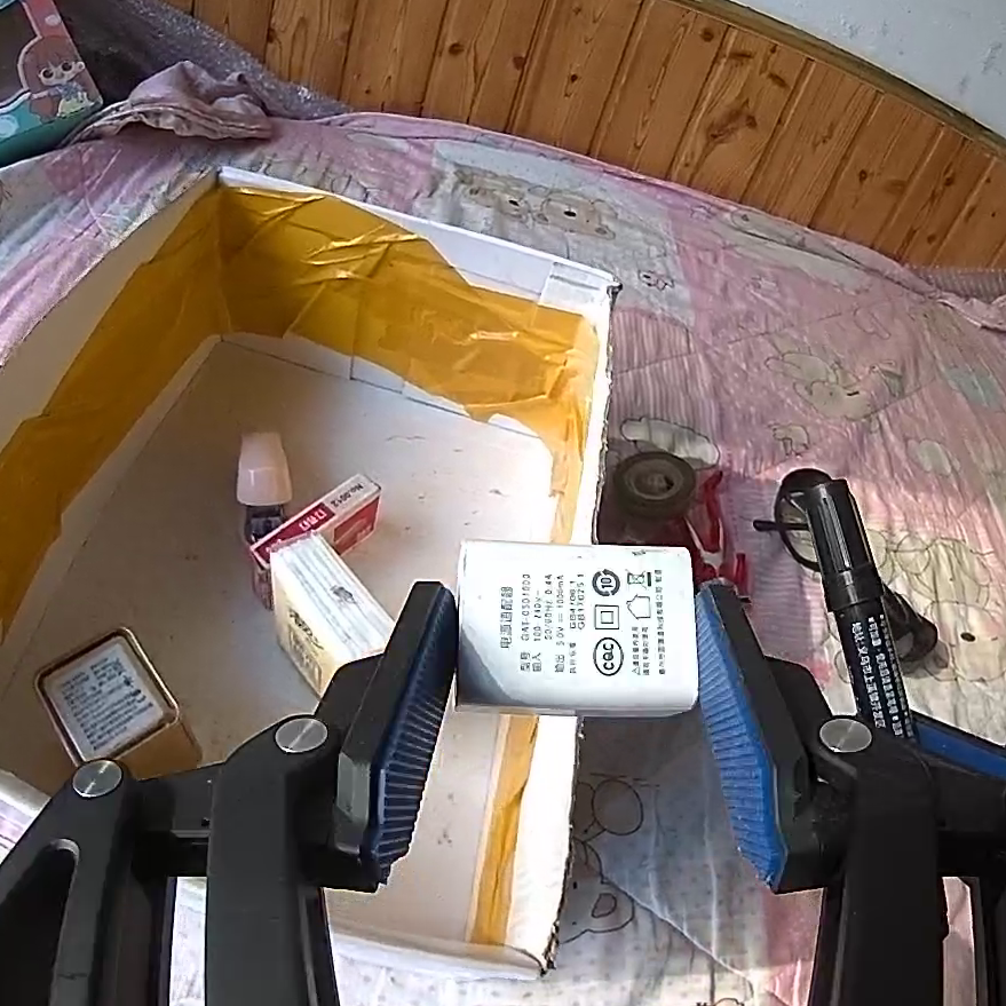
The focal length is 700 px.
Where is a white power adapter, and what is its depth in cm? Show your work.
Position in the image: (576, 624)
Endpoints: (574, 715), (581, 545)
Size in pixels = √((581 - 574)² + (715 - 545)²) = 170 px
True size ≈ 3.0 cm
Depth = focal length · true size / size in pixels = 700 · 3.0 / 170 = 12.4 cm
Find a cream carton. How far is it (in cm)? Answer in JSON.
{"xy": [326, 611], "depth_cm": 22.7}
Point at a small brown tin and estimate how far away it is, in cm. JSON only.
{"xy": [109, 702], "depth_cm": 19.3}
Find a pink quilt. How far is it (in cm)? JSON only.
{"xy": [973, 424], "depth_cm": 62.1}
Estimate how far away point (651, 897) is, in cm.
24.7
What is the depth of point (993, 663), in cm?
39.8
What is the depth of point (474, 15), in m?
0.609
